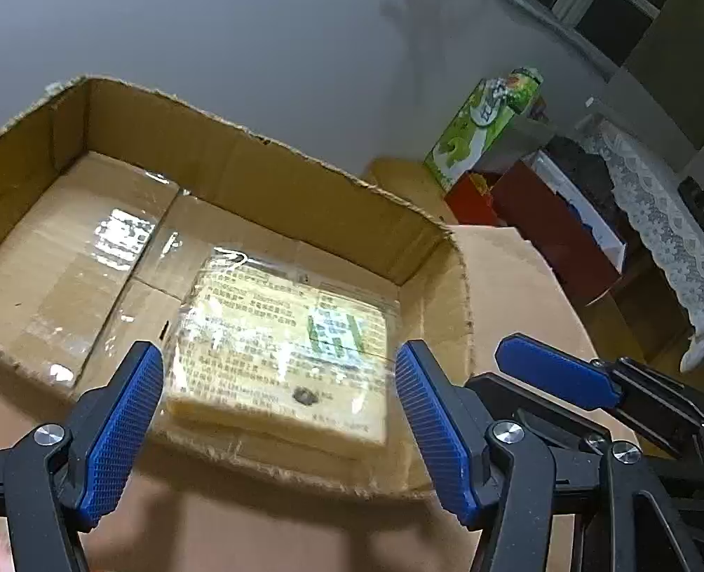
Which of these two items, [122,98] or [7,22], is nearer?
[122,98]

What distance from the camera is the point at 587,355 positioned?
14.92 inches

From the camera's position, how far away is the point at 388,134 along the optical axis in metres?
0.82

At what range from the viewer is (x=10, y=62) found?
375mm

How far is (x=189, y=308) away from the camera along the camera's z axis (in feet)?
0.60

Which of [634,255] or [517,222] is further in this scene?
[634,255]

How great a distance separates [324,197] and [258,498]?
6.86 inches

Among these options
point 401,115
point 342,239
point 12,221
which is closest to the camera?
point 12,221

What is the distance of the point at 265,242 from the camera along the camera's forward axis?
0.27 meters

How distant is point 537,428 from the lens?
117mm

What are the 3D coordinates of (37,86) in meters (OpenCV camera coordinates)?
(-0.425, -0.267, 0.426)

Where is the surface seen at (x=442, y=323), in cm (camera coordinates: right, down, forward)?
(5.2, 2.2, 24.4)

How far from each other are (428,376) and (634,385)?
0.381 ft

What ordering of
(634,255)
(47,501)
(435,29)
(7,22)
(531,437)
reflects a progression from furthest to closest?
(634,255)
(435,29)
(7,22)
(531,437)
(47,501)

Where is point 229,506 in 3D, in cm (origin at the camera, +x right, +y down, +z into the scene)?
(-5.3, 10.5, 17.8)

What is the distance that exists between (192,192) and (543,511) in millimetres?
260

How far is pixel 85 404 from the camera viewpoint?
3.10 inches

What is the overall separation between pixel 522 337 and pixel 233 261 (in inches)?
5.43

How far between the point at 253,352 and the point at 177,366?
0.111 ft

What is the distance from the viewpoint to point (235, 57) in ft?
1.77

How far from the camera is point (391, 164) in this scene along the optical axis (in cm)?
89.3

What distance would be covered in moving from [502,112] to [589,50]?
373 millimetres
